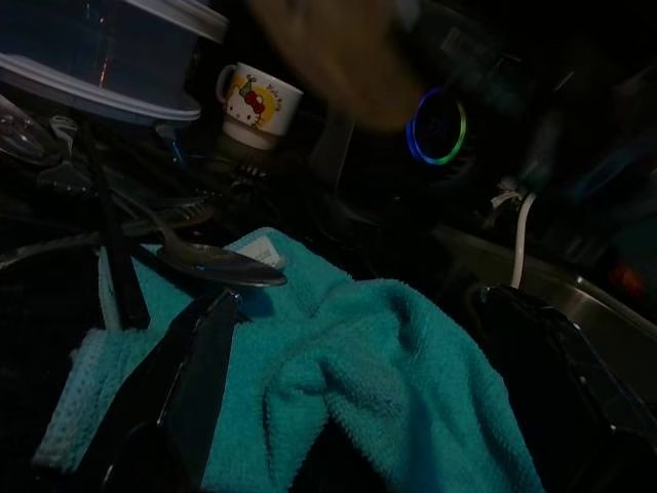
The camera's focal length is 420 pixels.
pixel 300,286 depth (from camera)	21.0 centimeters
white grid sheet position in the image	can't see any white grid sheet
farthest of pixel 71,230 and pixel 246,210	pixel 246,210
printed mug (x, y)	259,103
